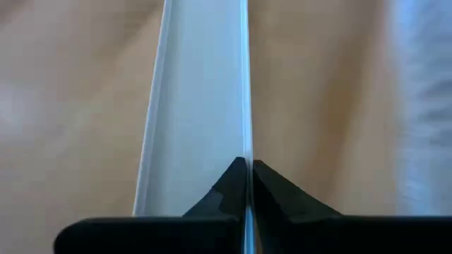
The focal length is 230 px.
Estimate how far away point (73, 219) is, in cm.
11.9
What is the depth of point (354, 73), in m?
0.174
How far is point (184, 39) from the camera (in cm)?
15.2
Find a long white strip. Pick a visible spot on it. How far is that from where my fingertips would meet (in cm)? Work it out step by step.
Where the fingertips would meet: at (249, 168), depth ~ 11.0 cm
Long white strip: at (198, 122), depth ~ 13.6 cm
Ahead = object depth - fingertip depth = 13.6 - 11.0 = 2.6 cm
Right of the fingertips ~ -2.7 cm
Down from the fingertips ~ -2.3 cm
Straight-line distance = sqrt(ahead**2 + right**2 + down**2) = sqrt(2.6**2 + (-2.7)**2 + (-2.3)**2) = 4.4 cm
